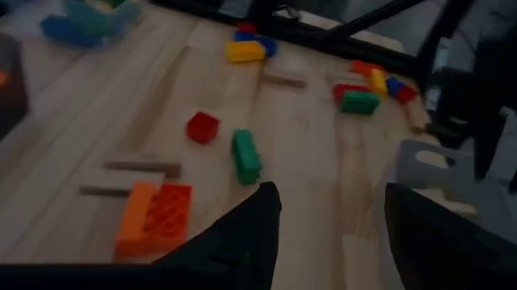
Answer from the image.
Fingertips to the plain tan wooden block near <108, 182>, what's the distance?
It's 303 millimetres.
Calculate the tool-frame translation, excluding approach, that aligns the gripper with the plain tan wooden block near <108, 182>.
To center the plain tan wooden block near <108, 182> on the tool axis, the gripper moves 211 millimetres to the left and 92 millimetres down.
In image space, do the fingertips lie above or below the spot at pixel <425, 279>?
In the frame, the fingertips are above the spot at pixel <425, 279>.
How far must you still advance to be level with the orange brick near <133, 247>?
144 millimetres.
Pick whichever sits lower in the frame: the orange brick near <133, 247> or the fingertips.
In the frame, the orange brick near <133, 247> appears lower than the fingertips.
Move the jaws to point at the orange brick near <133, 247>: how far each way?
Move the gripper 165 millimetres to the left and 129 millimetres down.
